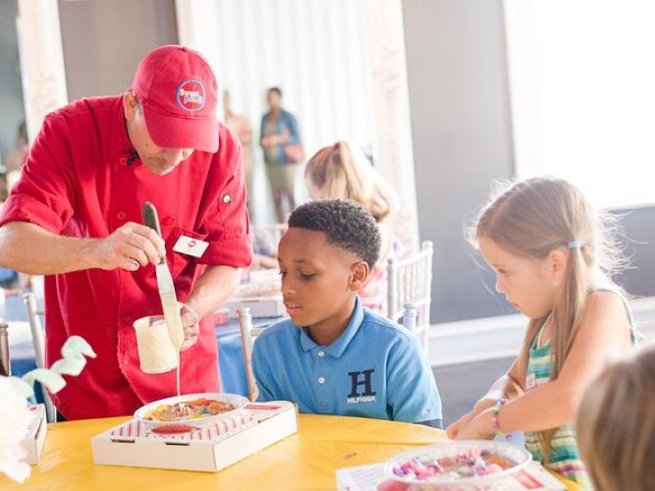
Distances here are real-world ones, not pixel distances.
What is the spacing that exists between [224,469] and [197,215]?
2.57ft

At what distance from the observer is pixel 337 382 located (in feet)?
6.23

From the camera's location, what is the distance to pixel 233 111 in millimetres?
5124

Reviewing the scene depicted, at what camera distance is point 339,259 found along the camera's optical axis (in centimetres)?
202

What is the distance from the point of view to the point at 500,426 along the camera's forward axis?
1.49 metres

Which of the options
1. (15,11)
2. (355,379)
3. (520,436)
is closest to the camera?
(355,379)

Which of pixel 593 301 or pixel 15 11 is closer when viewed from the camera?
pixel 593 301

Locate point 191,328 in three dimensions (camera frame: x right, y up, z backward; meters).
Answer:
(-0.26, -0.16, -1.84)

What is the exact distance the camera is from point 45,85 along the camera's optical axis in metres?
4.80

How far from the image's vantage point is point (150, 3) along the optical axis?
494 cm

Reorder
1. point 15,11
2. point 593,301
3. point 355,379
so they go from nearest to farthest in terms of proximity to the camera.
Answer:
point 593,301 < point 355,379 < point 15,11

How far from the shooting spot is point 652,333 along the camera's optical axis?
531 cm

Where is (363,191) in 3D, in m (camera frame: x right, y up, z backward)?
(0.14, 0.20, -3.56)

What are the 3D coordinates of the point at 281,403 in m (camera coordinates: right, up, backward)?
(-0.08, -0.28, -1.68)

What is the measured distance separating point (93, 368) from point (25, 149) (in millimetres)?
3189

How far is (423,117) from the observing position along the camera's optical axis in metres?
5.25

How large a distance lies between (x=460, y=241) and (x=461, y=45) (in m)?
1.09

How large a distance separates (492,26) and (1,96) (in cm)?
268

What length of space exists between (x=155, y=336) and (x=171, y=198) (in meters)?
0.45

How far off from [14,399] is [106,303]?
918 millimetres

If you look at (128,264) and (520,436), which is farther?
(520,436)

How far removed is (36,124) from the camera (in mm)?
4859
